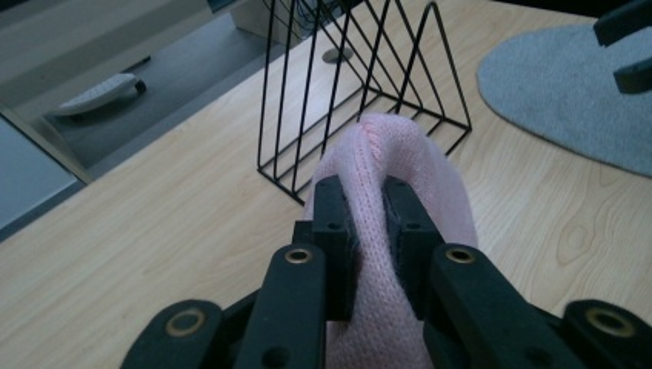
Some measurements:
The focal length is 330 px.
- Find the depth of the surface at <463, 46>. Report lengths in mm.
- 478 mm
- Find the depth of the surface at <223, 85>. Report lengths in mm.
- 1614 mm
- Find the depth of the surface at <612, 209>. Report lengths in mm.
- 287 mm
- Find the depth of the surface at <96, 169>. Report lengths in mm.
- 1374 mm
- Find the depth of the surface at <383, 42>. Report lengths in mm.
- 521 mm
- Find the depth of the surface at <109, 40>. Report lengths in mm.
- 1151 mm
